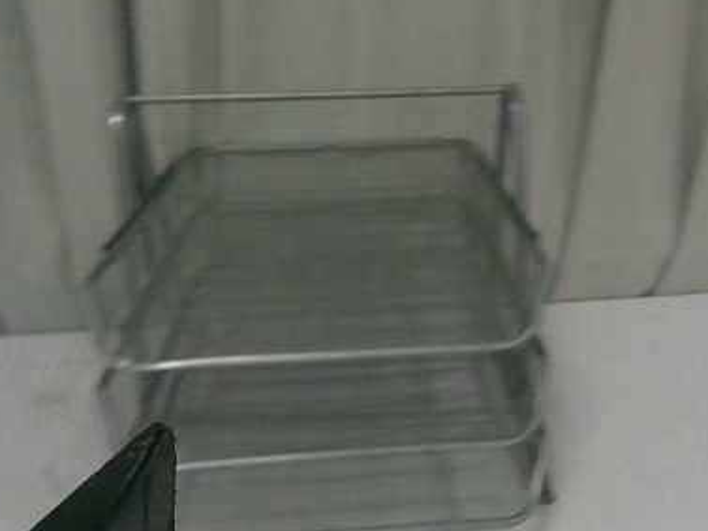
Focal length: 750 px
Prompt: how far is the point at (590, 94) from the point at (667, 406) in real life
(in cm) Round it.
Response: about 29cm

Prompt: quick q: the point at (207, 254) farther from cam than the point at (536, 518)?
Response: yes

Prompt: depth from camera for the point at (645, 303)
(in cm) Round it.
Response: about 78cm

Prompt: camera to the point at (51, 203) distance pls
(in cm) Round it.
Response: about 70cm

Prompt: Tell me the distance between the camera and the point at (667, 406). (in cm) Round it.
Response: about 62cm

